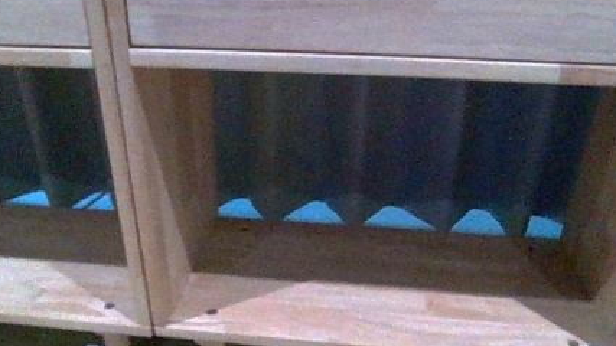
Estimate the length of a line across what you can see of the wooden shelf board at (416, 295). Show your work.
Actual size ≈ 55.3 cm
Opposite edges: (191, 276), (593, 310)
Apparent size = sqrt((593 - 191)^2 + (310 - 276)^2) = 403 px
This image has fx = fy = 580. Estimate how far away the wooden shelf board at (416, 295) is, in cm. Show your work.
Depth = focal length * actual size / apparent size = 580 * 55.3 / 403 = 79.6 cm
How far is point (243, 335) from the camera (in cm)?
73.4
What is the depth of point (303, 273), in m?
0.842
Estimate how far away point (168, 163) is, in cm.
68.6
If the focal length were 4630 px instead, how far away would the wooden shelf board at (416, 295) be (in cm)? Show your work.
Depth = focal length * actual size / apparent size = 4630 * 55.3 / 403 = 635.3 cm
